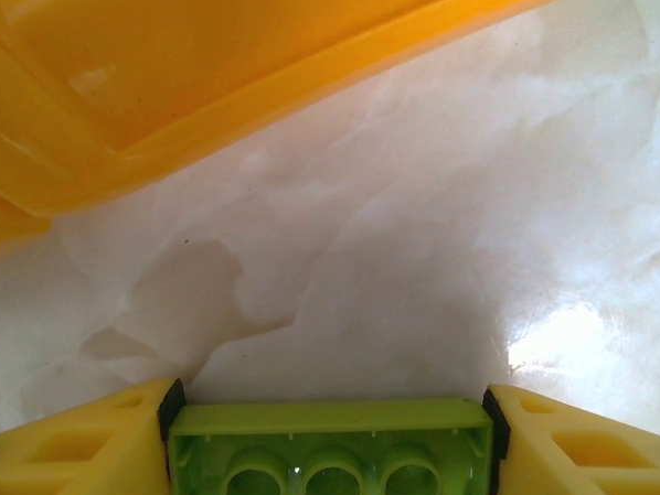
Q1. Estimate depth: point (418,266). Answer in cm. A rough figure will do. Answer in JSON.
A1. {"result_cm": 9}

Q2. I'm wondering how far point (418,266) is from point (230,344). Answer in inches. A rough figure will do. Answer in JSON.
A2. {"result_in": 2}

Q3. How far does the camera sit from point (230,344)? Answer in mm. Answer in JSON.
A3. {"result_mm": 95}

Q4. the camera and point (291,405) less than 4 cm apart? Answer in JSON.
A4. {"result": false}

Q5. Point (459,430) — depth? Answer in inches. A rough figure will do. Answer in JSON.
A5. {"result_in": 3}

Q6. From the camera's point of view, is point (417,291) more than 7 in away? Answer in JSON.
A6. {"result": false}

